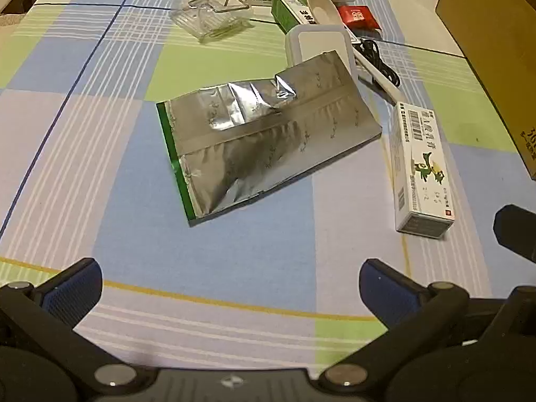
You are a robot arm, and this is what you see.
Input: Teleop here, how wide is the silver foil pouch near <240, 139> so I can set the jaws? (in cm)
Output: 7.9 centimetres.
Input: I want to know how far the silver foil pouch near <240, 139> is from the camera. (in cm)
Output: 26.7 centimetres.
